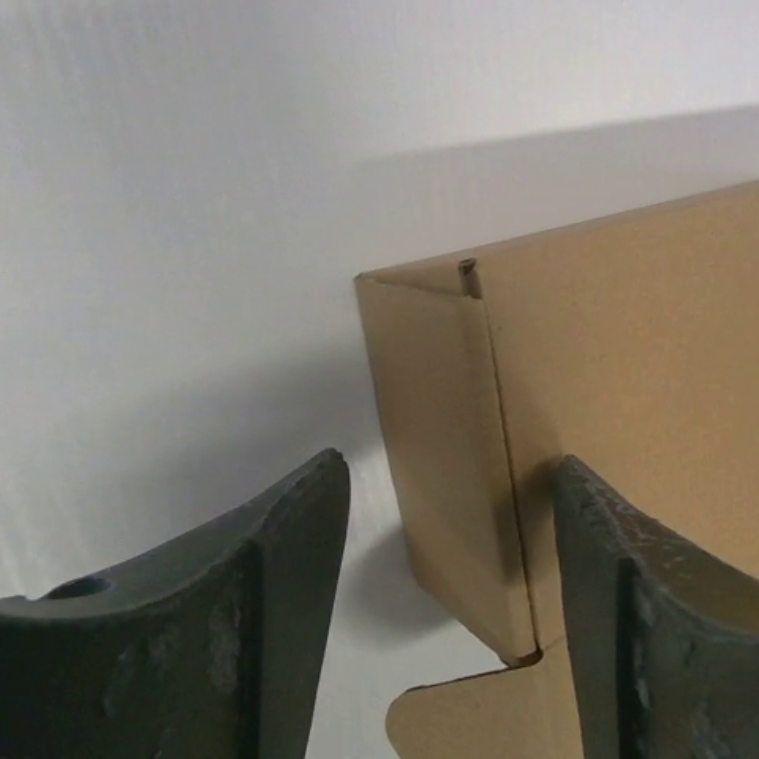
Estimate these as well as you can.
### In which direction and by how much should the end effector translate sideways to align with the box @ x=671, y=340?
To line the gripper up with the box @ x=671, y=340, it needs to move 5.3 centimetres to the right.

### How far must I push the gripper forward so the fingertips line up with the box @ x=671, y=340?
The box @ x=671, y=340 lies ahead of the gripper tips, along the gripper axis, by 3.3 centimetres.

